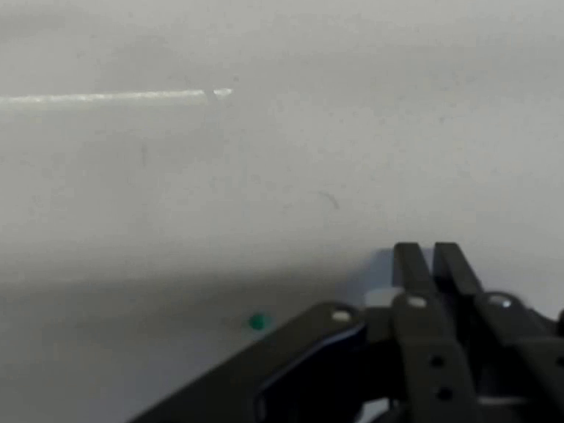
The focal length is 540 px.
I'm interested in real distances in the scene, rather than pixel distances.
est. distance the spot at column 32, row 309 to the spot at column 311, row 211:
10.8 centimetres.
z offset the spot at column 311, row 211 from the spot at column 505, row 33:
2.5 centimetres.
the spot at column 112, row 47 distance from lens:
16.7 centimetres.
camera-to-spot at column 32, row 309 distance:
20.2 centimetres.
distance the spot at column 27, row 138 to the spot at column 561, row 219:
17.8 centimetres.
